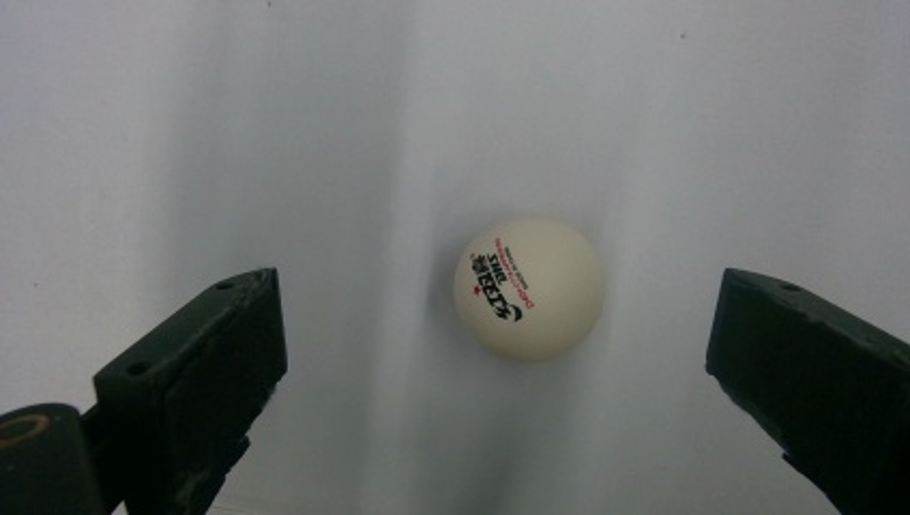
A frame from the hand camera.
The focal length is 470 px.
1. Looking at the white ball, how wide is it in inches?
around 1.5in
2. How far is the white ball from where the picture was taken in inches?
around 4.5in
